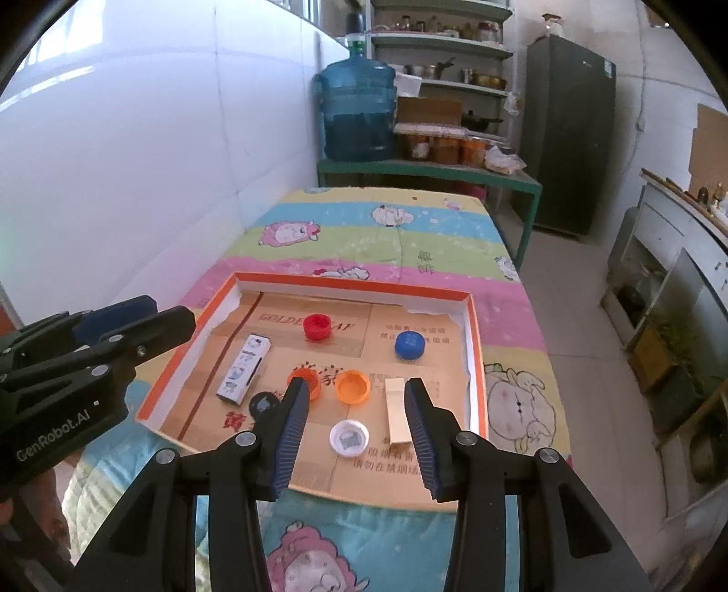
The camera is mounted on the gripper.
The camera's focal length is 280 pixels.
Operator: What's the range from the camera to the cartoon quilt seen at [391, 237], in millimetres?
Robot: ~467 mm
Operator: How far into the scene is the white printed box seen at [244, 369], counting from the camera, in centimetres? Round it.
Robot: ~25 cm
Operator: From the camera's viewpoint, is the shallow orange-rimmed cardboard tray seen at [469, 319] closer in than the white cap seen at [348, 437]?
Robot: no
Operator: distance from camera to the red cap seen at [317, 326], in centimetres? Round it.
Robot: ~31 cm
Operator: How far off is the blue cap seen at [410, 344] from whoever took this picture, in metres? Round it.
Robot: ~0.27 m
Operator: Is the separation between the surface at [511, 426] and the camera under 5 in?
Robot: no
